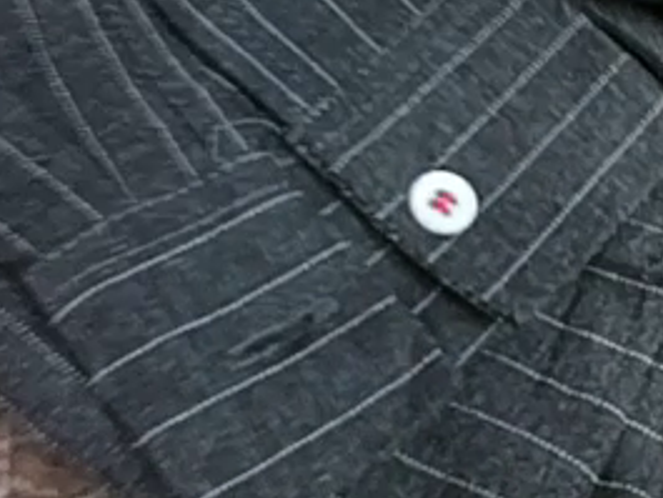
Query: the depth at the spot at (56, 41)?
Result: roughly 14.0 centimetres
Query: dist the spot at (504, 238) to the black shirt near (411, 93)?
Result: roughly 3.0 centimetres
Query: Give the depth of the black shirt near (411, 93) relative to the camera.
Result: roughly 14.8 centimetres
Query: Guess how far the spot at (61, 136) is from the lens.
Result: roughly 13.4 centimetres
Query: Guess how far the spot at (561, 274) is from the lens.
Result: roughly 14.0 centimetres
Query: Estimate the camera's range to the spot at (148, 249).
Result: roughly 13.0 centimetres
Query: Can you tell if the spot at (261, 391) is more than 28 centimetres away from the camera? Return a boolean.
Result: false
